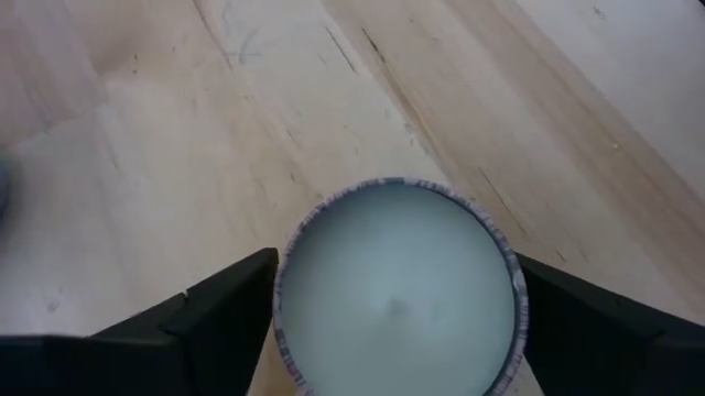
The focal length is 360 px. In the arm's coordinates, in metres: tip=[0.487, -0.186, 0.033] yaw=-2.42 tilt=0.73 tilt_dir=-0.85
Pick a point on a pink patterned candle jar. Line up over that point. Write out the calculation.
Pink patterned candle jar: pixel (398, 303)
Going straight down, the gripper lands at: (388, 262)
Gap right in the picture ≈ 0.000 m
Gap up in the picture ≈ -0.015 m
Picture right, in the arm's axes = (cos(yaw), sin(yaw)) = (cos(-2.42), sin(-2.42)) = (-0.751, -0.661)
Picture up, in the arm's axes = (-sin(yaw), cos(yaw)) = (0.661, -0.751)
Move = gap right · picture right + gap up · picture up = 0.000 · (-0.751, -0.661) + (-0.015) · (0.661, -0.751) = (-0.010, 0.011) m
Goal = tip + move = (0.487, -0.186) + (-0.010, 0.011) = (0.477, -0.175) m
Length of the move = √((-0.010)² + 0.011²) = 0.015 m
Lined up to begin with (within 0.02 m)? 0.015 < 0.02, so yes
